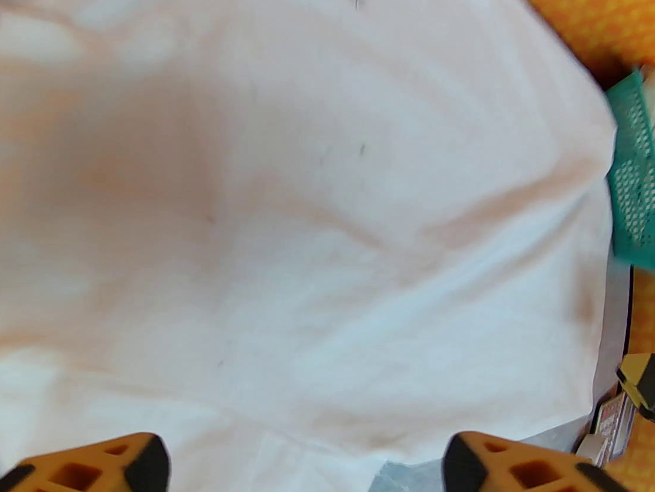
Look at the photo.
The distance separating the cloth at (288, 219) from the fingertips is 4.8 inches.
